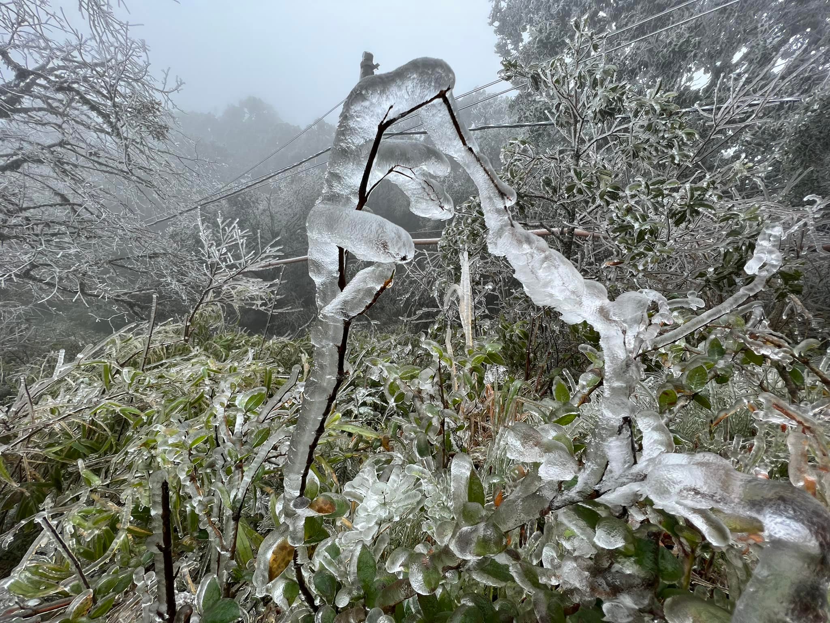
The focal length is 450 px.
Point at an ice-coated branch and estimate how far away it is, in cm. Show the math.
Pixel: (364, 234)
Opposite edges: (294, 540), (413, 61)
Apparent size = sqrt((413 - 294)**2 + (540 - 61)**2) = 494 px
Physical size ~ 50.0 cm
Depth = focal length * physical size / apparent size = 450 * 50.0 / 494 = 45.5 cm
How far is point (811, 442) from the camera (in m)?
0.48
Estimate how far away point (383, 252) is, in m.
0.42
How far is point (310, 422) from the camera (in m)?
0.48
